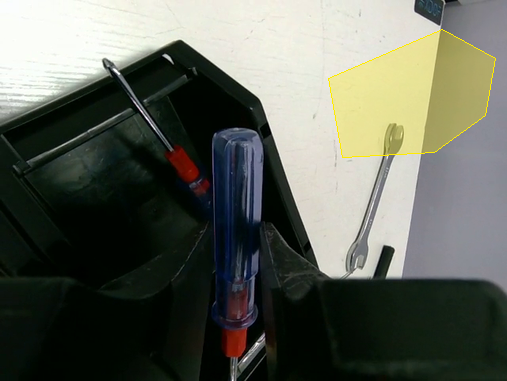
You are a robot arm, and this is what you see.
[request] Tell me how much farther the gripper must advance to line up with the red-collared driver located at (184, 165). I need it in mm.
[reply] 50
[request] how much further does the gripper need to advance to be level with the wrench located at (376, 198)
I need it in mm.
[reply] 204
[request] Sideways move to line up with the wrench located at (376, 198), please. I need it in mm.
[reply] right: 194
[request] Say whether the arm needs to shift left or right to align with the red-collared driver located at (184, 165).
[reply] left
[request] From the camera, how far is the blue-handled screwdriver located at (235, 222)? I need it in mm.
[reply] 132
